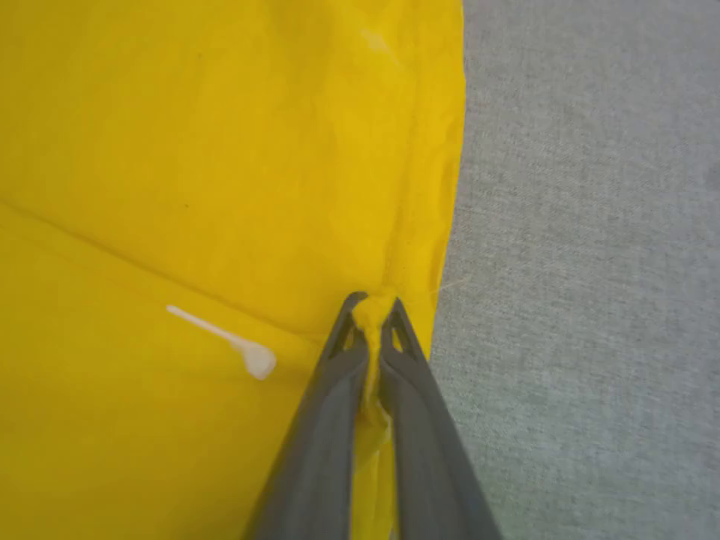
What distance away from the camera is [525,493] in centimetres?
10.0

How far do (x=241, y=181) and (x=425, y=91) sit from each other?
0.071 metres

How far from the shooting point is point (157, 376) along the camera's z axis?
9.7 cm

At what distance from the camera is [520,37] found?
150 millimetres

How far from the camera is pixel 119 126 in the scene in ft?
0.378

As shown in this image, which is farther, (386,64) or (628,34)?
(628,34)

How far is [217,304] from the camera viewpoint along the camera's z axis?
0.103 m

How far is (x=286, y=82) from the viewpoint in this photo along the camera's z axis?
0.411ft

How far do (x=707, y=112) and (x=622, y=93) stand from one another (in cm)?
3.8

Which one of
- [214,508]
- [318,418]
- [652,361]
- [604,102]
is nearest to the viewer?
[318,418]

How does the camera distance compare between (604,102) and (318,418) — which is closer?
(318,418)

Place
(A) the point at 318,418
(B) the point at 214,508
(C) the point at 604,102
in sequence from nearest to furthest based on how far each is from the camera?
(A) the point at 318,418
(B) the point at 214,508
(C) the point at 604,102

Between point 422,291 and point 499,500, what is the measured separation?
0.196 ft

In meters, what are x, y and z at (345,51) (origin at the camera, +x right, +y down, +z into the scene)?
(-0.005, -0.078, 0.130)

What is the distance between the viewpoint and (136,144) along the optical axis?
11.4cm

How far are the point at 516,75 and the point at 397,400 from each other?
0.438 ft

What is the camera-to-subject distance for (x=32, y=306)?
0.098m

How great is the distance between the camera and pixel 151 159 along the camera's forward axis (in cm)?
11.3

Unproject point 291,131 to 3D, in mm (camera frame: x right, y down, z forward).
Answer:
(-22, -45, 120)

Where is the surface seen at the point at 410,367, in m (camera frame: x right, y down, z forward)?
(0.011, 0.021, 0.078)

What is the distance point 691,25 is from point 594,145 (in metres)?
0.105

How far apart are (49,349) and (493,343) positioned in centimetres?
12.3
